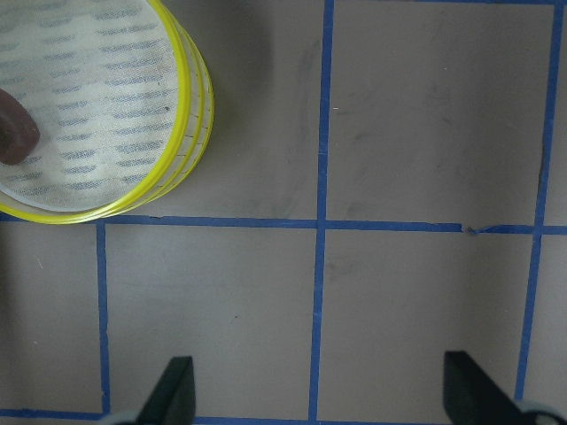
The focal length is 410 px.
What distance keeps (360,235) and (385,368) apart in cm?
15.8

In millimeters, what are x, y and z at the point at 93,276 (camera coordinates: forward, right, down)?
(460, -220, 75)

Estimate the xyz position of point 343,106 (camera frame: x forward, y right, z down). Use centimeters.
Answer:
(43.0, 5.7, -10.8)

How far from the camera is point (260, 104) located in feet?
1.42

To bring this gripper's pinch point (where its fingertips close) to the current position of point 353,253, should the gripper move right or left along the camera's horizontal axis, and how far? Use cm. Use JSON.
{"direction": "right", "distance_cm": 6.1}

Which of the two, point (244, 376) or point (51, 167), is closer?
point (51, 167)

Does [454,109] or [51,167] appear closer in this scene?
[51,167]

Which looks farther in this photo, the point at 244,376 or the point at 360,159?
the point at 244,376

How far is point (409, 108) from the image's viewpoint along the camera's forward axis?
430 mm

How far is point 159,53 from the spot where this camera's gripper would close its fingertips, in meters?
0.29

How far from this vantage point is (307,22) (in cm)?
41.9

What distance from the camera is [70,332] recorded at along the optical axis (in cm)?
46.9

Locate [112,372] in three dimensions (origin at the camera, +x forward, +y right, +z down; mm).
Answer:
(475, -206, 189)

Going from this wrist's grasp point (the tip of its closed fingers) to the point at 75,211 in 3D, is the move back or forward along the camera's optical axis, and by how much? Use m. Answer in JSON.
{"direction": "forward", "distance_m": 0.193}

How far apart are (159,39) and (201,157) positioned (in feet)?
0.43

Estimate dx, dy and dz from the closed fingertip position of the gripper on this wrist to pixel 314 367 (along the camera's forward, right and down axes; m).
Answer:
(0.310, 0.018, 0.122)

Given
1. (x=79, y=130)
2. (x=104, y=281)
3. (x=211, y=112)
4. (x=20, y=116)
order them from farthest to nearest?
(x=104, y=281)
(x=211, y=112)
(x=79, y=130)
(x=20, y=116)

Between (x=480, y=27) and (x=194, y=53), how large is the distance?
289 mm

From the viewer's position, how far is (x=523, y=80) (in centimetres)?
42.4

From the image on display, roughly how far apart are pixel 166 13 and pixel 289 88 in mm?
154

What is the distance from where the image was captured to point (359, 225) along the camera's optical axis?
447mm

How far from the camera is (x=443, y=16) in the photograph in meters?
0.42

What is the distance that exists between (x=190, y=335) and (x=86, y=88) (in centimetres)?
28.0

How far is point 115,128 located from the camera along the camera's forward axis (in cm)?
35.2

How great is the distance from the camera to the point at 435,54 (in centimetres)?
42.2

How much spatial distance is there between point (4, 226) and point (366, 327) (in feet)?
1.38

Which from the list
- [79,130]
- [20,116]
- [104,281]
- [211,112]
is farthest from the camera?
[104,281]
